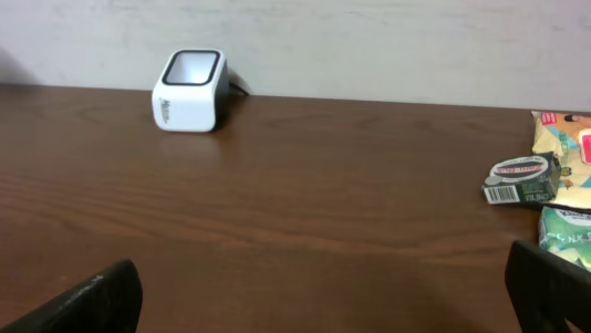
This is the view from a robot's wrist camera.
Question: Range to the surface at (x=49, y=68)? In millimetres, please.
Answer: 660

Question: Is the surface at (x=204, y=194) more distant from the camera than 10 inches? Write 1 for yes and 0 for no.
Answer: 1

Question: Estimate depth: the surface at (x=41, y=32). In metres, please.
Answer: 0.624

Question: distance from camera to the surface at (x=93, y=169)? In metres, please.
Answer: 0.442

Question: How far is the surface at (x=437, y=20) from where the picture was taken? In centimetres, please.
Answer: 50.0

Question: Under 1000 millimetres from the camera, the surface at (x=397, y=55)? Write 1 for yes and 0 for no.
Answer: 1

